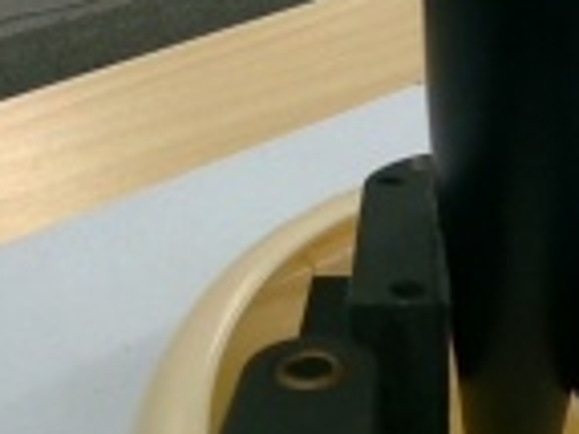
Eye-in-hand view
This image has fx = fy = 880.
> From where the camera sits, does the stick at pixel (540, 91) lie nearer than the cup at pixel (224, 342)?
Yep.
> pixel (249, 253) vs pixel (435, 273), which is further away
Pixel (249, 253).
> Of pixel (366, 95) and pixel (42, 50), which is a longer way from the camera?
Pixel (42, 50).
> So how far away from us is pixel (576, 22) in this picture, in inches?
2.4 inches.
> Compare the depth of pixel (556, 54) and pixel (224, 281). Which is farther?
Pixel (224, 281).
> Tell me the distance between the stick at pixel (540, 91) and the cup at pixel (224, 342). Report lengths in inches.
2.8 inches.
